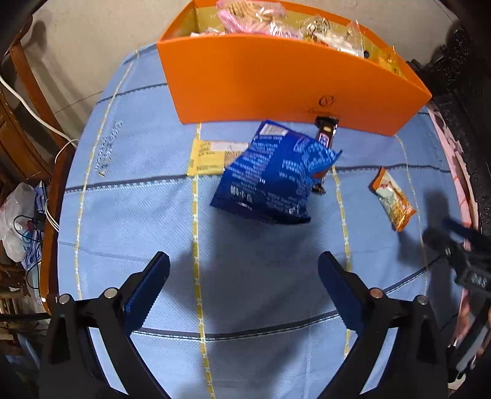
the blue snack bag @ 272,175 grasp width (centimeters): 7.1
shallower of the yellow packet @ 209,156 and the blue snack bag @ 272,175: blue snack bag
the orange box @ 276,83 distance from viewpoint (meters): 0.161
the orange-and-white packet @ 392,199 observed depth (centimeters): 17.2
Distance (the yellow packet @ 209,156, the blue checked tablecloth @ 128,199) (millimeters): 97
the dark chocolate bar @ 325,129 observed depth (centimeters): 20.0
